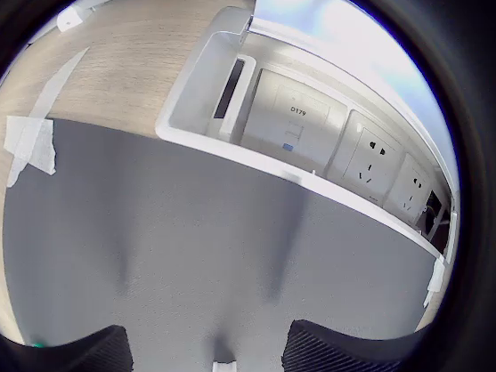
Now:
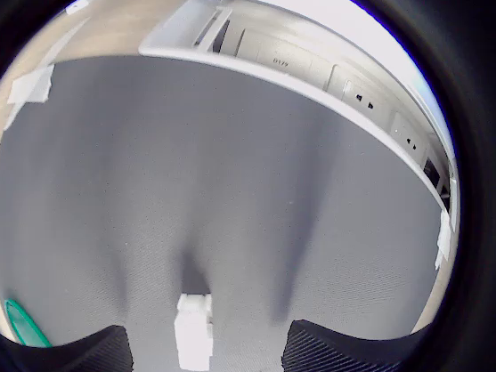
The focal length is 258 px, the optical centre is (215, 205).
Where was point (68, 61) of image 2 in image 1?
[70, 121]
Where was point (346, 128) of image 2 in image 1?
[361, 225]
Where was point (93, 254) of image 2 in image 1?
[135, 335]
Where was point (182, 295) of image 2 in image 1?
[215, 364]
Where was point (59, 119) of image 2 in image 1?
[76, 205]
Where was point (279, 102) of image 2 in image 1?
[304, 210]
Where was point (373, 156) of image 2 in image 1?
[379, 244]
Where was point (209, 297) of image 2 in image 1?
[235, 364]
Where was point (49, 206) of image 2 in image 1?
[84, 292]
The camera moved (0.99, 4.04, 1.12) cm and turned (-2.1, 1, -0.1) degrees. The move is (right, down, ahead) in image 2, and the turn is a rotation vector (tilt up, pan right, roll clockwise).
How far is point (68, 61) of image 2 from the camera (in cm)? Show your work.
Match in image 1: (70, 121)
Lens distortion: too large to triangulate
Estimated depth ≈ 9.4 cm
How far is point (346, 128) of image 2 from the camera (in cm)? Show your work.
Match in image 1: (361, 225)
Lens distortion: too large to triangulate
Estimated depth ≈ 9.2 cm
